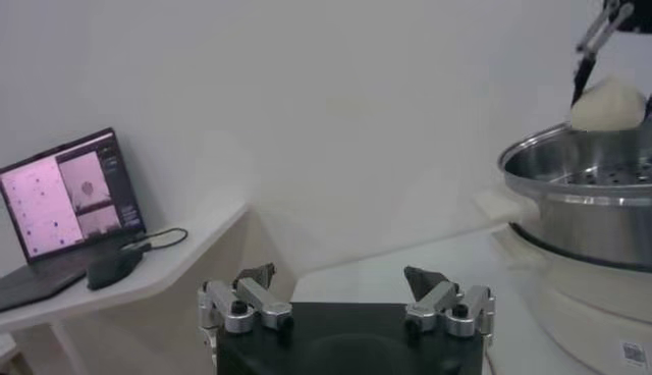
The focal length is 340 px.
Please report the distance between the lens and pixel (464, 146).
Answer: 68cm
Distance from camera to the laptop: does it exceed 100cm? (Use 'missing' if it's out of view.)
Answer: No
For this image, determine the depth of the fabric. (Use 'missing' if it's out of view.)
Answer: missing
